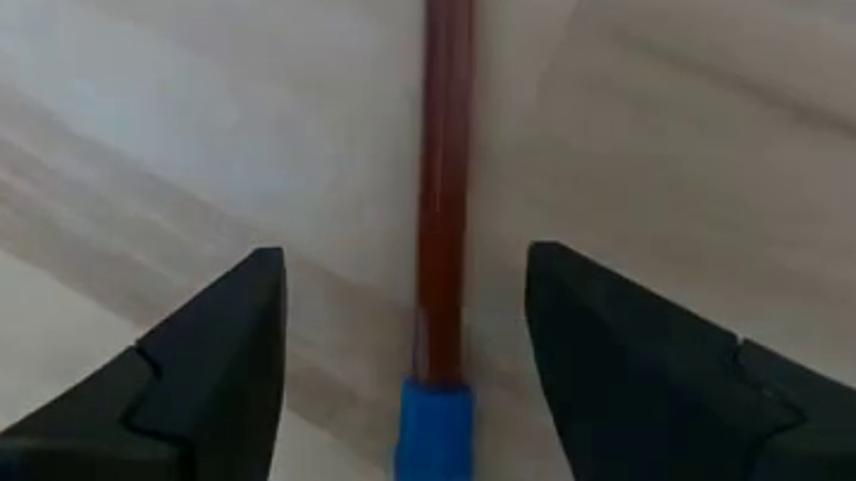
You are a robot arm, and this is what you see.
Tool tip moves 5 centimetres along its heading. Still short of the red pencil located at x=451, y=55 afterwards? no
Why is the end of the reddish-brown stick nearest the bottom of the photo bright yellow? It's blue, not yellow.
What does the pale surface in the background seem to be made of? Wood, or something wood-patterned.
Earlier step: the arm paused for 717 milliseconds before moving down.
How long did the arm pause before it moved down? It paused for 717 milliseconds.
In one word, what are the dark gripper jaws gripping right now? Nothing
